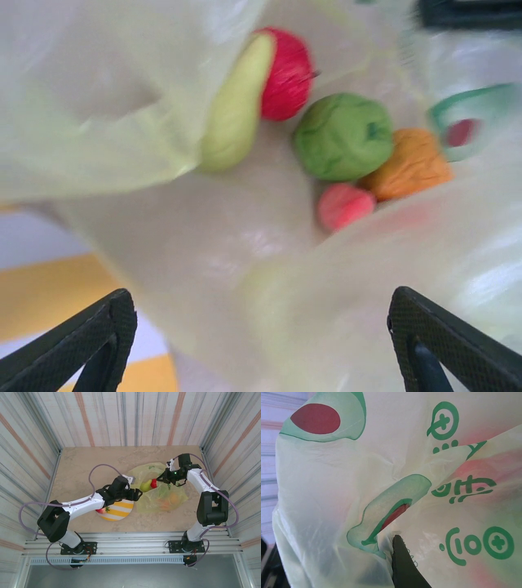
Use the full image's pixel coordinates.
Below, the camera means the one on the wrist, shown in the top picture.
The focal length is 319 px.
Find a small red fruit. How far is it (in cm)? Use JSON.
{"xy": [342, 205], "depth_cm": 24.2}
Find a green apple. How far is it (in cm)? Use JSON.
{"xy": [342, 135], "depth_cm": 22.6}
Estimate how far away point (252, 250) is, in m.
0.23
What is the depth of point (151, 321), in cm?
18.0
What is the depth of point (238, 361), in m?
0.20
